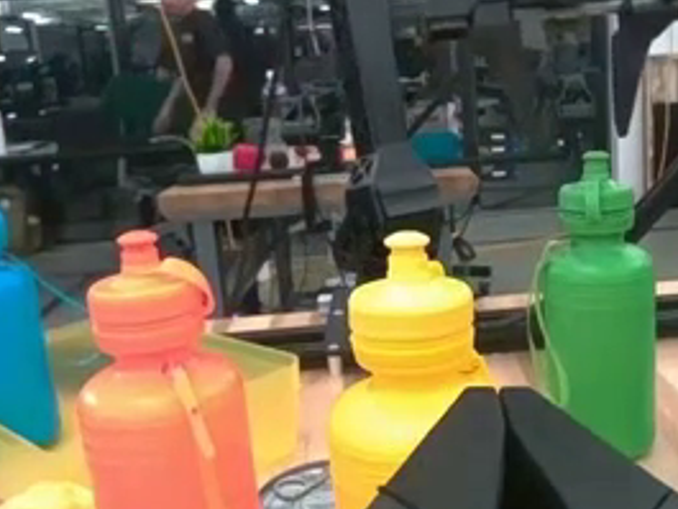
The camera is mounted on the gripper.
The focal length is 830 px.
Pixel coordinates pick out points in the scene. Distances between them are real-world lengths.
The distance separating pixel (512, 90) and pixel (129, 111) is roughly 3.96 m.
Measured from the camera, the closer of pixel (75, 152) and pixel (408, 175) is pixel (408, 175).
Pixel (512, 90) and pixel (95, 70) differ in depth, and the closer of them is pixel (512, 90).
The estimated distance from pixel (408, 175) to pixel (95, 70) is 3.93 m.
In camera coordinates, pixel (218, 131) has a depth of 2.24 m.
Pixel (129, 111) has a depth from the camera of 4.26 m.
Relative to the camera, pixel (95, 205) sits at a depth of 4.37 m.
